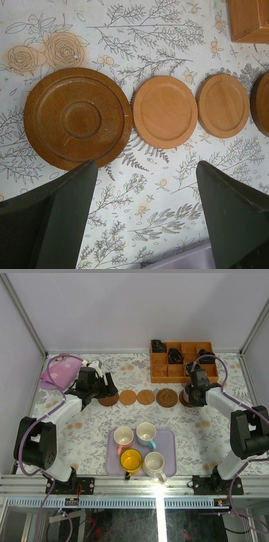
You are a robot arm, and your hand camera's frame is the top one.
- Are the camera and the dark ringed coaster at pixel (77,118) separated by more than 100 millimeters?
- yes
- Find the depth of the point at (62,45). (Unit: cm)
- 23.7 centimeters
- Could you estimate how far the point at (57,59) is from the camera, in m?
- 0.235 meters
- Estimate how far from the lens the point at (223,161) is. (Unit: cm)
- 30.1 centimeters
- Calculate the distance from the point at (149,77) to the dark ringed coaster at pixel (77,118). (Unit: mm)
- 99 millimeters
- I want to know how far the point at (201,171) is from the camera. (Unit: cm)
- 13.5 centimeters
